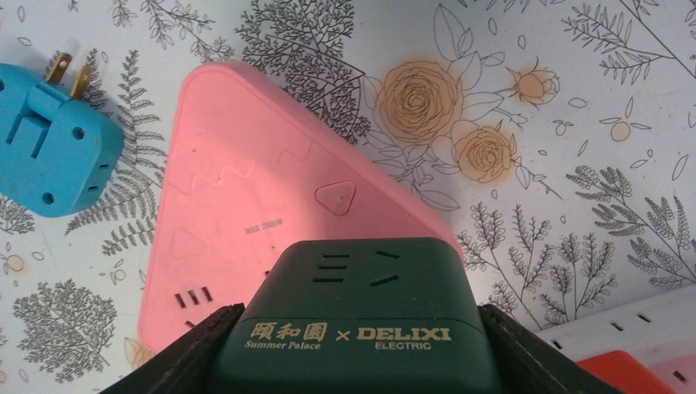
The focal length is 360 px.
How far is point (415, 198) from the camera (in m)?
0.171
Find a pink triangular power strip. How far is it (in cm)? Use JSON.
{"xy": [272, 186], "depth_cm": 13.8}
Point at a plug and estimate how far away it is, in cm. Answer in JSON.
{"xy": [61, 141], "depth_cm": 16.2}
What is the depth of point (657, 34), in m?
0.161
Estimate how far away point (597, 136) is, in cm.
17.0
